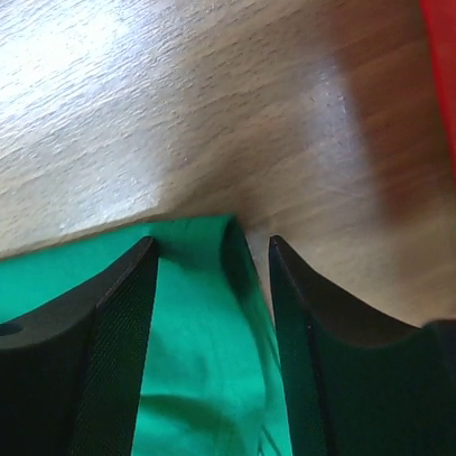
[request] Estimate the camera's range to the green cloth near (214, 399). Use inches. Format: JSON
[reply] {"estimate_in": 7.1}
